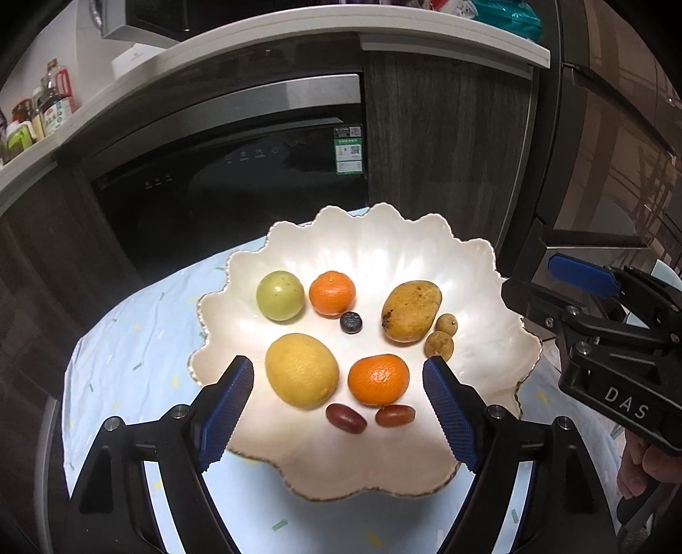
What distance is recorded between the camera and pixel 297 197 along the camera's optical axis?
44.9cm

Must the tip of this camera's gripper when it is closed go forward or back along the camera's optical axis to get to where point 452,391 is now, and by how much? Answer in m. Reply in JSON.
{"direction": "back", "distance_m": 0.047}

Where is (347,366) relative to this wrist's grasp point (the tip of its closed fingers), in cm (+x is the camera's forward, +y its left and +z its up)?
(9.7, -0.9, -3.4)

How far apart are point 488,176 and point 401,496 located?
0.524 meters

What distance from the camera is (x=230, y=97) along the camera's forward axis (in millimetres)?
299

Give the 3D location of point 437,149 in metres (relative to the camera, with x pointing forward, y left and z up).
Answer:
(0.383, -0.173, 0.243)

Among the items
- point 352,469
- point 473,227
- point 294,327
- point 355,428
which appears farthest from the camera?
point 473,227

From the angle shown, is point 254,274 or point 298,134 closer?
point 254,274

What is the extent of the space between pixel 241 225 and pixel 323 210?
0.867ft

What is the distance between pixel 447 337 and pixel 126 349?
1.221 feet

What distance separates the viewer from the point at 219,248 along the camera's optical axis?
20.56 inches

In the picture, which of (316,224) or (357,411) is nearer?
(357,411)

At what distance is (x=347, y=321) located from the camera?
0.245 metres

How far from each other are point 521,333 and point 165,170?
1.876 ft

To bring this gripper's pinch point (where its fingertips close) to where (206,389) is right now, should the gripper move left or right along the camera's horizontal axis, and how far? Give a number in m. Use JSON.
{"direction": "left", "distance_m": 0.048}

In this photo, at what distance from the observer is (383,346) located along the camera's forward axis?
23.7 centimetres

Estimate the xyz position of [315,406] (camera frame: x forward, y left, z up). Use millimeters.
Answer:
(201, 18, -97)

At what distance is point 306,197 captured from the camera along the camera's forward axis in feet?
1.475

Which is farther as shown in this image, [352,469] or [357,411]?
[357,411]

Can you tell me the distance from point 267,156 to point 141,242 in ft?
1.228

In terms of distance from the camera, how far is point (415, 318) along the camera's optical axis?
213 mm

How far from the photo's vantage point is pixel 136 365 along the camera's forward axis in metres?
0.236

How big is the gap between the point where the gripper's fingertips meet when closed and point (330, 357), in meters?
0.061

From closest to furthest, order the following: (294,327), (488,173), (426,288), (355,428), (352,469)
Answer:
(352,469)
(355,428)
(426,288)
(294,327)
(488,173)

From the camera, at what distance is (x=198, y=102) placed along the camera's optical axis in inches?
11.67

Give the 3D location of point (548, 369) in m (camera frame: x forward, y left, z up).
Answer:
(0.191, -0.212, -0.080)

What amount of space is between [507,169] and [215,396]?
0.567 m
